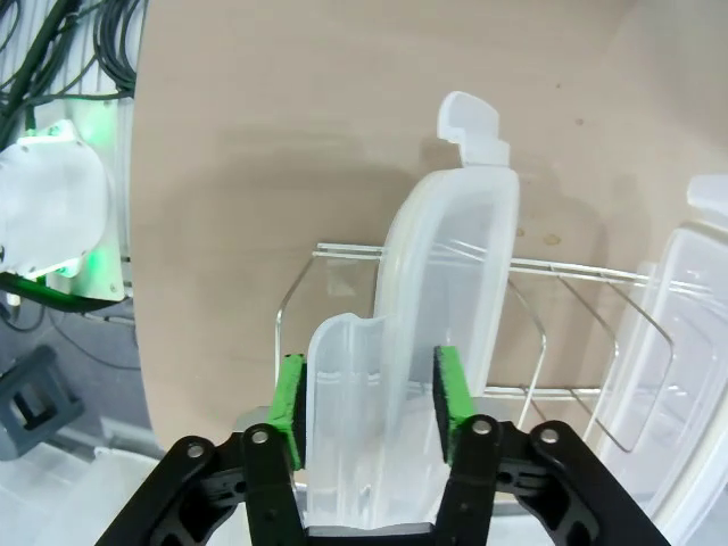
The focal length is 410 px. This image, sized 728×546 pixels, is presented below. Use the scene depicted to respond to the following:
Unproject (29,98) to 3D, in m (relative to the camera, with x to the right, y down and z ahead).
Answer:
(-0.412, -0.225, 0.349)

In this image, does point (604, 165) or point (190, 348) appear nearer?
point (604, 165)

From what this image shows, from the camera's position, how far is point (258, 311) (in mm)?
271

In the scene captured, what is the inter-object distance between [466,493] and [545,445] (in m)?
0.03

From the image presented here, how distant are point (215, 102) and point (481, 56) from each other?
0.17 metres

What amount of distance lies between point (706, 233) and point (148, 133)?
406mm

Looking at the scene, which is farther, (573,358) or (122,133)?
(122,133)

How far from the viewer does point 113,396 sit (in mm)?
1382

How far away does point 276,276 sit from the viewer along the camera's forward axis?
26.4 centimetres

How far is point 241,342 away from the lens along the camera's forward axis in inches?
10.99

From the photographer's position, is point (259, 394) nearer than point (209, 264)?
No

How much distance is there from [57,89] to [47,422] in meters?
1.52

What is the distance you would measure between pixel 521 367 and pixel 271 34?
274 mm

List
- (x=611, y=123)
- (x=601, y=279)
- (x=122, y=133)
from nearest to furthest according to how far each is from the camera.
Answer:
1. (x=611, y=123)
2. (x=601, y=279)
3. (x=122, y=133)

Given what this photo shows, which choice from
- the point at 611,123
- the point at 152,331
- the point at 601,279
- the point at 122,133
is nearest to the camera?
the point at 611,123

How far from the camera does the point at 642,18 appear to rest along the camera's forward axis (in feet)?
0.63

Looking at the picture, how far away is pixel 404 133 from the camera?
0.764ft

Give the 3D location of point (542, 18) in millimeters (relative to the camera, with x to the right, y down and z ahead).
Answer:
(110, -163, 204)

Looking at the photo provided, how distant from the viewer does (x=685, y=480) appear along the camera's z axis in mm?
107

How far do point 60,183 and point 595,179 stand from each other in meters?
0.46

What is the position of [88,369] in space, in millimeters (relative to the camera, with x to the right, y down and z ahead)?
(-1091, 346, 1358)

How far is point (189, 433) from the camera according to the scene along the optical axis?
30.8cm

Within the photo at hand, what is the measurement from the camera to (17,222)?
0.27 m
